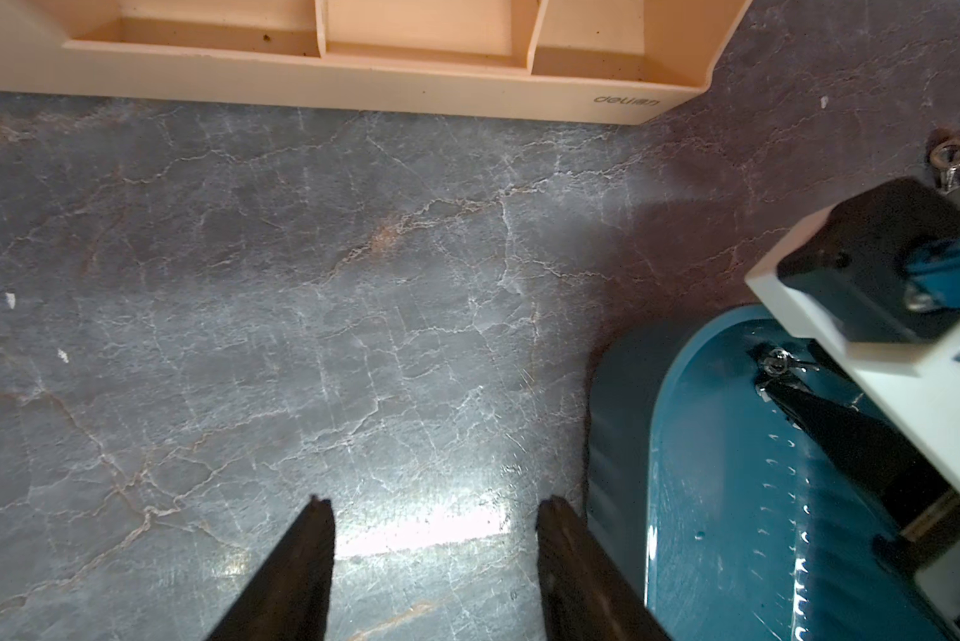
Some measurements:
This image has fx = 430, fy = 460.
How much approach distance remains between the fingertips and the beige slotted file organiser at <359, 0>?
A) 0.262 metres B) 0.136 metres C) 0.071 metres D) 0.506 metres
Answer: B
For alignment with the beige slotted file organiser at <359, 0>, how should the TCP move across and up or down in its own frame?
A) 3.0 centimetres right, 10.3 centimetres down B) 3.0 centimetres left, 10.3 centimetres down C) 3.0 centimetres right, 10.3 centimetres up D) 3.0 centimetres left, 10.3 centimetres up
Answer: D
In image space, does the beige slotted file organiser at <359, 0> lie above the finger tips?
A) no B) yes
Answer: B
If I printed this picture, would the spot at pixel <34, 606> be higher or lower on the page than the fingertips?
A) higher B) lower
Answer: B
